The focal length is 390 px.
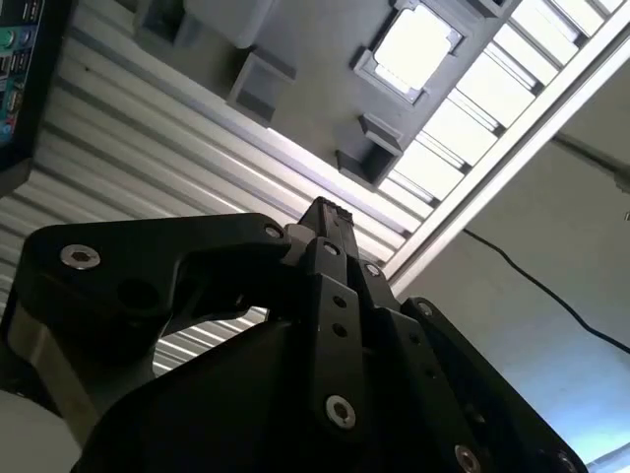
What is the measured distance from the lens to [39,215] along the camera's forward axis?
352mm

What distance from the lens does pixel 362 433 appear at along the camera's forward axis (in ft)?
0.201

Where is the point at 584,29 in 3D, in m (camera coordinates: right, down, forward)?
(0.197, -0.151, 0.281)

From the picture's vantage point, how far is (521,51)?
28.9 cm

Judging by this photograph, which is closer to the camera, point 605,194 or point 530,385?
point 605,194

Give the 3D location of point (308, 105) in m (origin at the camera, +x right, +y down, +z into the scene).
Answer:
(-0.004, -0.100, 0.301)

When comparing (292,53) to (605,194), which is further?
(605,194)

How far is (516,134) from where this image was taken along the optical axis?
0.322 m

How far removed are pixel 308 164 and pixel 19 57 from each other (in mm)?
213

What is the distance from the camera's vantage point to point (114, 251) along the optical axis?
76 millimetres

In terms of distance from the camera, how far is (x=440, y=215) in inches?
14.19

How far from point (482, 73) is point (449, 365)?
0.881ft

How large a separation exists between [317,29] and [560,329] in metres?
1.770

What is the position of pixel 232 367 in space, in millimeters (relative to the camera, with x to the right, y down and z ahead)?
(-15, 24, 71)

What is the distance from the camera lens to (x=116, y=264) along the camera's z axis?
7.3cm

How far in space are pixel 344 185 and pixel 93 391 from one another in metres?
0.296

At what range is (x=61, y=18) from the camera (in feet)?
0.845

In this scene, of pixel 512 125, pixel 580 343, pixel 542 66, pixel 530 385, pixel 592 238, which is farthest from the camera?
pixel 530 385

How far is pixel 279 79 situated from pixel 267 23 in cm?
3.8

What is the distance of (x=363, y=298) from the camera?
0.362 ft

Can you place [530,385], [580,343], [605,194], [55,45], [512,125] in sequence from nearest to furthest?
[55,45]
[512,125]
[605,194]
[580,343]
[530,385]

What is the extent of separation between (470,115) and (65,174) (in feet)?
1.129

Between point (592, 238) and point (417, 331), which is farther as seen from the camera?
point (592, 238)
